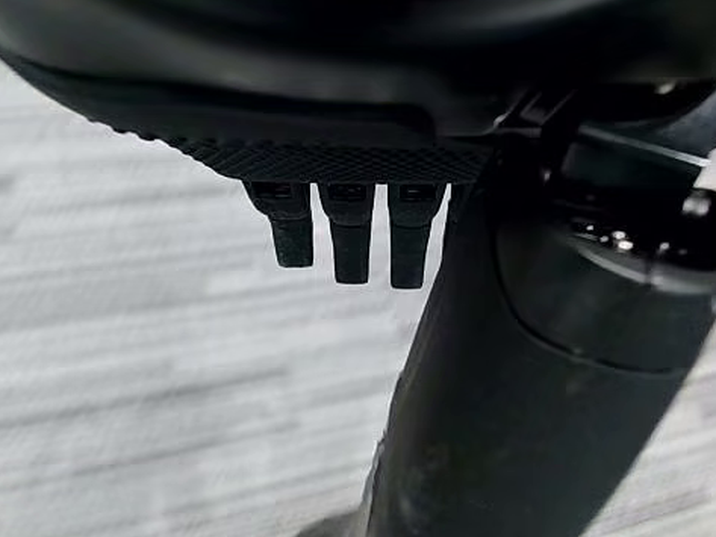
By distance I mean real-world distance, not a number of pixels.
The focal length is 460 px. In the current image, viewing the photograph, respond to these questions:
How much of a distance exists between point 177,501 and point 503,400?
2.194 ft

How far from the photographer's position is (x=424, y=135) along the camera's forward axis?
63 millimetres

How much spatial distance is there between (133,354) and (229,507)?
24.3 centimetres

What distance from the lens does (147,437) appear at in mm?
641

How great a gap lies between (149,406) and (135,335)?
0.10 m

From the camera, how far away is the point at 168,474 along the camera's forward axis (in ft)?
2.07

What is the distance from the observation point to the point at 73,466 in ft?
2.05

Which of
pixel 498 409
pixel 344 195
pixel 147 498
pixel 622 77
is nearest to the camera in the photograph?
pixel 622 77

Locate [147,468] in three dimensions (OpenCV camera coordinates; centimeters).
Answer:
(-27.3, 26.0, 63.0)

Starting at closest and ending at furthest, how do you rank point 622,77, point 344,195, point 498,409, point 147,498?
point 622,77, point 498,409, point 344,195, point 147,498

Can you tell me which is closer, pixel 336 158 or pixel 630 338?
pixel 630 338

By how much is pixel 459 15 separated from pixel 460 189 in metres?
0.04

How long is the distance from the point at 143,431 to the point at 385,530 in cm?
62.8

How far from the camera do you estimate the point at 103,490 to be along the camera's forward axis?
619 millimetres

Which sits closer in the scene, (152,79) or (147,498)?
(152,79)

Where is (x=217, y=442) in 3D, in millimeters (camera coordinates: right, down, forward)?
(-189, 235, 646)

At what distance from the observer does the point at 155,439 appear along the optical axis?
0.64 m

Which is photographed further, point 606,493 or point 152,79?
point 606,493

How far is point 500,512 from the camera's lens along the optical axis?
8.5 cm

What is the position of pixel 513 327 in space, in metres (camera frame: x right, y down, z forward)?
(0.022, 0.008, 0.064)

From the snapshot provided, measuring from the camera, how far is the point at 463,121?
0.193ft

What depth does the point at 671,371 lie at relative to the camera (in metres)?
0.06
